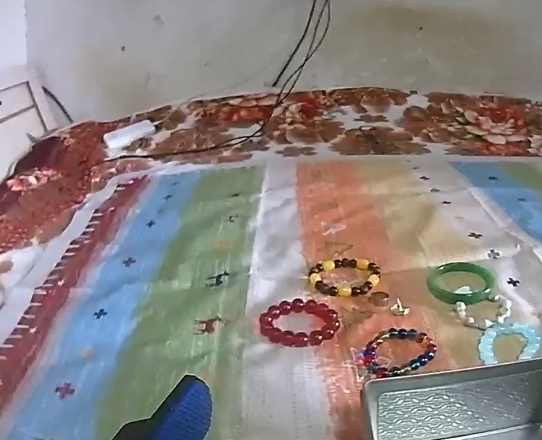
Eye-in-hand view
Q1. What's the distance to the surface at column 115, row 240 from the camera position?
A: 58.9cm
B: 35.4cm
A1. A

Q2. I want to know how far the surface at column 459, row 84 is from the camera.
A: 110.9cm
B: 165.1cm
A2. A

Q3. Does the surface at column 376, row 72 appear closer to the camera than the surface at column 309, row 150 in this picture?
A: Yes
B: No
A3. B

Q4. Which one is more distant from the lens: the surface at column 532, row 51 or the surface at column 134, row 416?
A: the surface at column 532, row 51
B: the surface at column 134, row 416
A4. A

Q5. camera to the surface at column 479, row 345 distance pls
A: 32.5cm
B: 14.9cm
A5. A

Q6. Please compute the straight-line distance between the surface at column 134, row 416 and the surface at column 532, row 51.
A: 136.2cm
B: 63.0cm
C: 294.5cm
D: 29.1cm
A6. A

